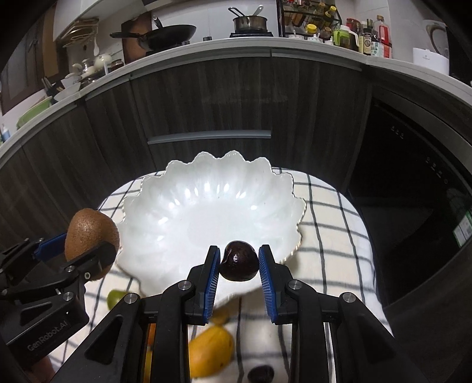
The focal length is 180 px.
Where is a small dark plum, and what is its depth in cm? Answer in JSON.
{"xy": [238, 261], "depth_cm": 11.1}
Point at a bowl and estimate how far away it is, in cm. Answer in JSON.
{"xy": [206, 206], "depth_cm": 33.9}
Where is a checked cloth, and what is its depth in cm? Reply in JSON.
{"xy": [333, 236], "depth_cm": 27.4}
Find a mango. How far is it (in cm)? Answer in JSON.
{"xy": [211, 346], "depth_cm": 14.9}
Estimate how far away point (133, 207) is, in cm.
27.8
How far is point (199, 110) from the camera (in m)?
0.667
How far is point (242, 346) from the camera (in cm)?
17.0
